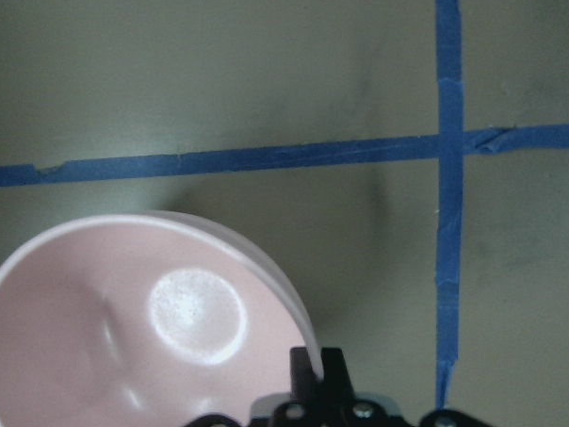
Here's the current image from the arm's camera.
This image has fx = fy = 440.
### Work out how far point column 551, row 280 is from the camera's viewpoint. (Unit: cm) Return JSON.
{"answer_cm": 19.2}

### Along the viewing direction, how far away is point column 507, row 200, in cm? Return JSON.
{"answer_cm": 18.6}

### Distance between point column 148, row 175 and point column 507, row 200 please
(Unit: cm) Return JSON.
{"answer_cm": 15.8}

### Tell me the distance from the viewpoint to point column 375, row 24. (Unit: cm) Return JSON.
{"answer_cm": 17.7}

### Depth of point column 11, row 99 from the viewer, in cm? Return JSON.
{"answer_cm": 19.9}

